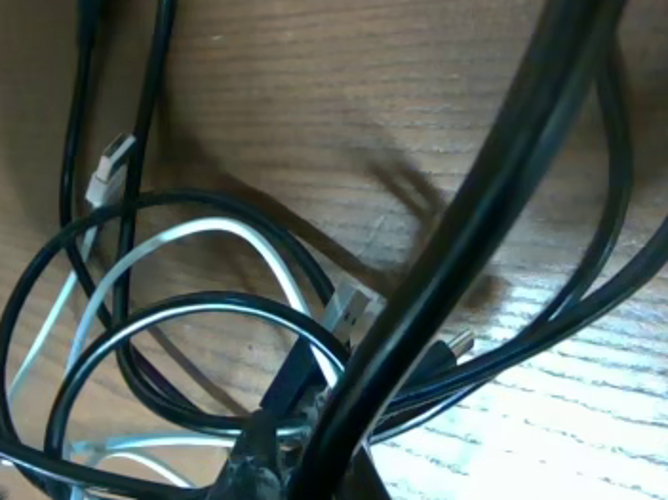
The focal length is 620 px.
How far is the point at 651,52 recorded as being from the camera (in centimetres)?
12.9

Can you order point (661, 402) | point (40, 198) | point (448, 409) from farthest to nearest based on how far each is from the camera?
point (40, 198)
point (448, 409)
point (661, 402)

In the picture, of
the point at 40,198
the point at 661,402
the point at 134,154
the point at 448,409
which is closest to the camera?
the point at 661,402

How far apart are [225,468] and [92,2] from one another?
169 mm

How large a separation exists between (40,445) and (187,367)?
99 mm

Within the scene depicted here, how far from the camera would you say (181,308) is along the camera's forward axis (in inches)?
6.51

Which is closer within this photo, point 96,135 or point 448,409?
point 448,409

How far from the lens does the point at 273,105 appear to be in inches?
6.72

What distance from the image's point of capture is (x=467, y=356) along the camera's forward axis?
15.7cm

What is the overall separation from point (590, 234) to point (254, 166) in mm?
90

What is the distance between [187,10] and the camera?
0.178 meters

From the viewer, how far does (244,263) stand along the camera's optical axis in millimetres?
186

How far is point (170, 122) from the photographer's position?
18.9 centimetres

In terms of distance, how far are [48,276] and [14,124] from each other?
59 mm

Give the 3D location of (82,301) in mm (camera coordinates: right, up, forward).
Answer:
(-94, -19, 223)

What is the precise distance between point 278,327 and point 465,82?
0.086m

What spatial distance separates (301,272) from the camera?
17.6cm

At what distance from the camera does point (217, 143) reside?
182 mm

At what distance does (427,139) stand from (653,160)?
48 millimetres

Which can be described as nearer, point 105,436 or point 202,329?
point 202,329

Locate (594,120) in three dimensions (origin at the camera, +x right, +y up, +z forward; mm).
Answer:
(55, 27, 136)

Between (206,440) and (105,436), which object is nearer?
(206,440)

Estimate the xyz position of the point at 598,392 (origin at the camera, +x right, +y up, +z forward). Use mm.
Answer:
(60, -32, 145)
